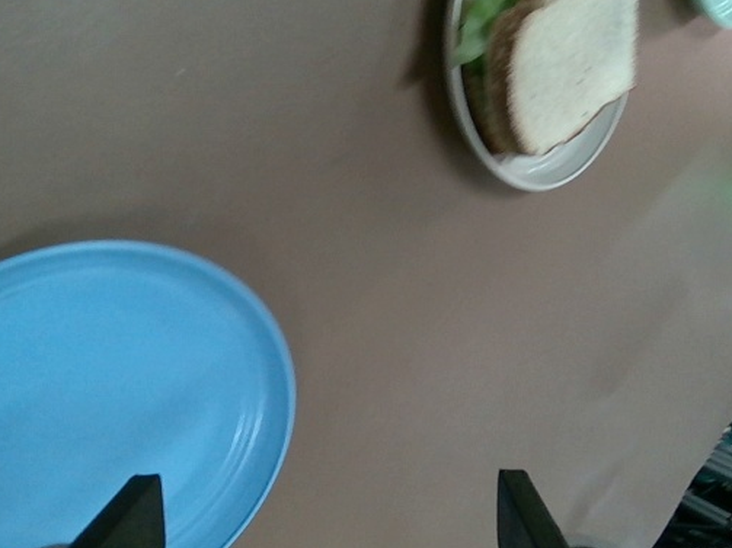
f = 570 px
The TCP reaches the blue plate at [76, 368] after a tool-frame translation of 127 mm to the left, 7 mm up and 98 mm forward.
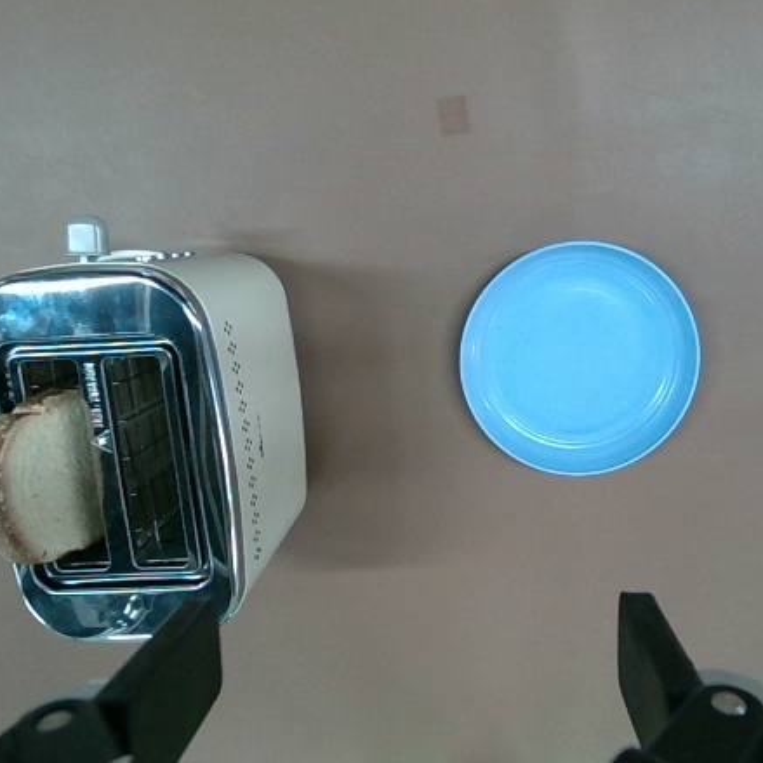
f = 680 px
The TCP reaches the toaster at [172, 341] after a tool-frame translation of 165 mm to the left, 48 mm up and 241 mm forward.
